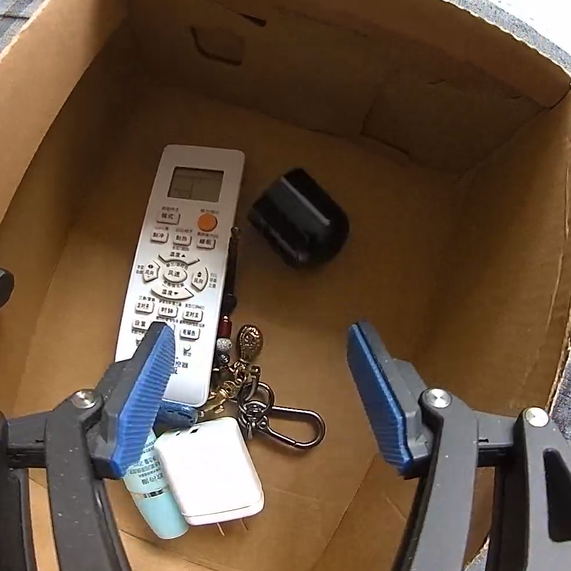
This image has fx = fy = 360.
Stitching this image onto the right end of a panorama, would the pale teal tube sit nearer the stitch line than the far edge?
yes
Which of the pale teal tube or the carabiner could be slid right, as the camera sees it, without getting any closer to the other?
the carabiner
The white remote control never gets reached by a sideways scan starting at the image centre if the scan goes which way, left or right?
right
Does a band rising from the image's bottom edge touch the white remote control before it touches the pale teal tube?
no
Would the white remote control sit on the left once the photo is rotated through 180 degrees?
no
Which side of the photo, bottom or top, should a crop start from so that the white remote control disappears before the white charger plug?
top
